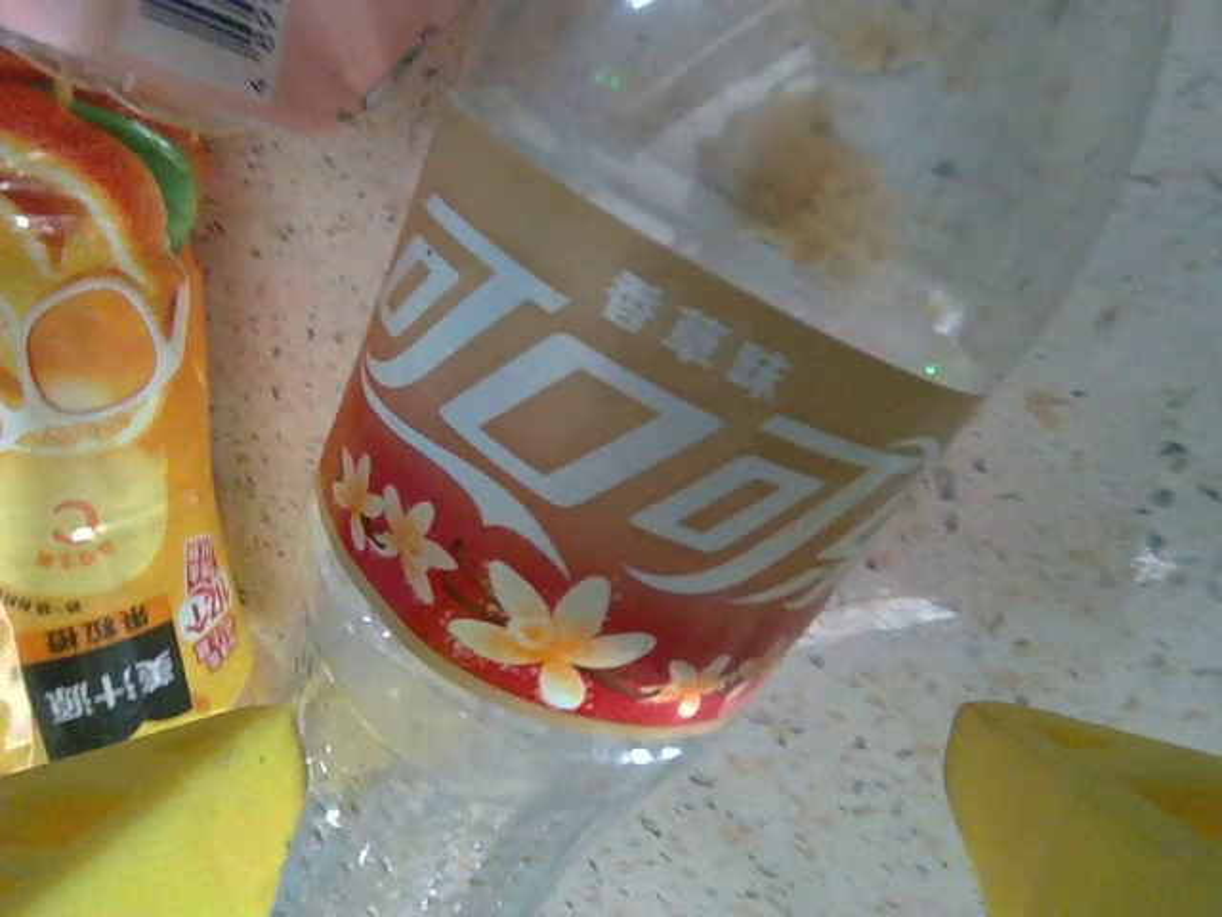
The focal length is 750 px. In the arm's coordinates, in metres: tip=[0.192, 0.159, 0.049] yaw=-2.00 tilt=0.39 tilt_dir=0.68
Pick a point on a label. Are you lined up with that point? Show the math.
Label: pixel (222, 42)
Spot straight below the gripper: (704, 604)
Gap right in the picture ≈ -0.048 m
Gap up in the picture ≈ 0.083 m
Picture right, in the arm's axes = (cos(yaw), sin(yaw)) = (cos(-2.00), sin(-2.00)) = (-0.416, -0.909)
Picture up, in the arm's axes = (-sin(yaw), cos(yaw)) = (0.909, -0.416)
Move = gap right × picture right + gap up × picture up = -0.048 × (-0.416, -0.909) + 0.083 × (0.909, -0.416) = (0.095, 0.009) m
New position = tip + move = (0.192, 0.159) + (0.095, 0.009) = (0.287, 0.168) m
Length of the move = √(0.095² + 0.009²) = 0.095 m
Lined up (within 0.02 m)? 0.095 ≥ 0.02, so no
